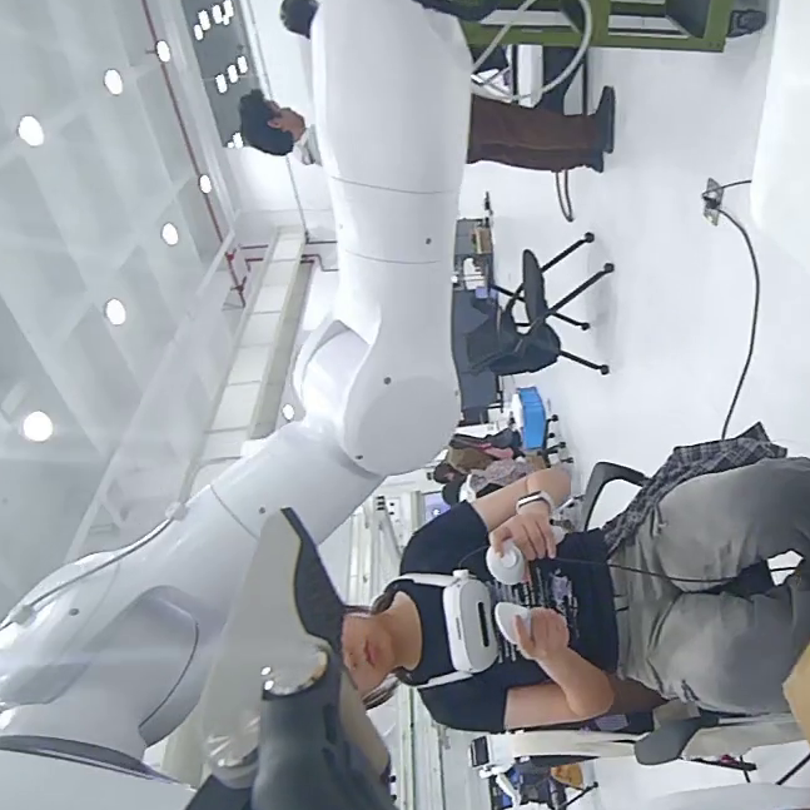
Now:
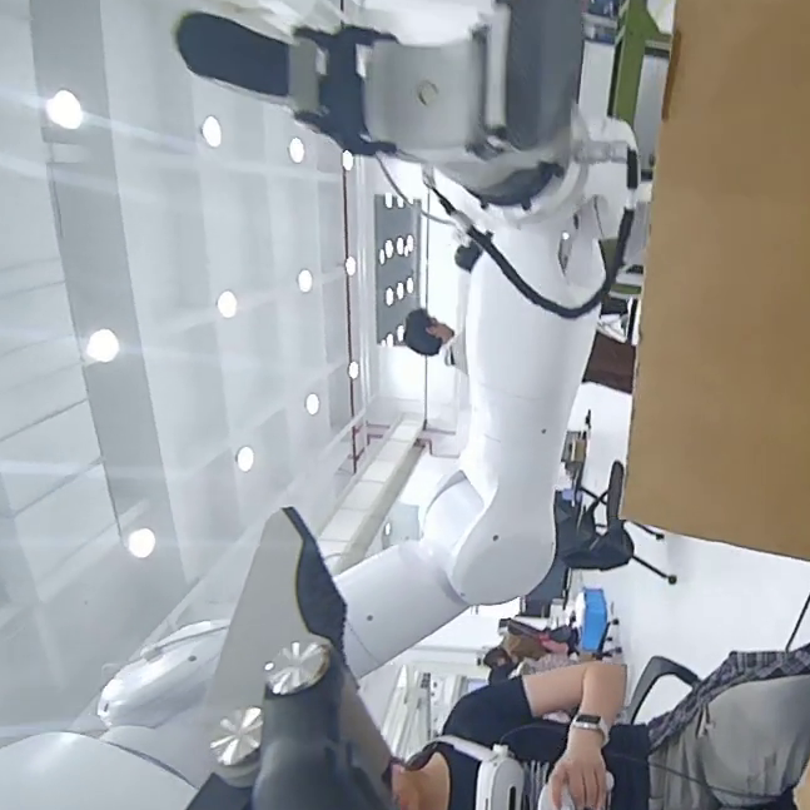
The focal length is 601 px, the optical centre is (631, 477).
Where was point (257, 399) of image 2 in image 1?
[105, 241]
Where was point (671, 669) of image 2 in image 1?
[617, 472]
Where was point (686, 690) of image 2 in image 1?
[635, 490]
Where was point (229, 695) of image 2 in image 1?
on the gripper
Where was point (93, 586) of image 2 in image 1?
[4, 482]
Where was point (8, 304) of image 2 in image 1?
out of view
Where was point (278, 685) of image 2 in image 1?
on the gripper
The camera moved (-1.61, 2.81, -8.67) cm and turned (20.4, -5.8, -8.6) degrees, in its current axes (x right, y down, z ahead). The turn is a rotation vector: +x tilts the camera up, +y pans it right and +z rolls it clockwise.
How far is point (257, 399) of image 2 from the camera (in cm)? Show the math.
In image 1: (105, 241)
Lens distortion: too large to triangulate
Depth ≈ 546.5 cm
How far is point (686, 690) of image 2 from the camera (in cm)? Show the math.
In image 1: (635, 490)
Lens distortion: small
Corrected for the turn = (635, 490) rotated by (-20.4, 5.8, 8.6) degrees = (680, 721)
Parallax in y = 721 − 690 = 31 px
Pixels from centre = 721 − 477 = 244 px
Depth = (focal length × move down − pixels from centre × move ahead) ÷ parallax = (601 × 2.81 − 244 × (-8.67)) ÷ 31 = (1688.81 − (-2115.48)) ÷ 31 = 3804.29 ÷ 31 = 122.7 cm
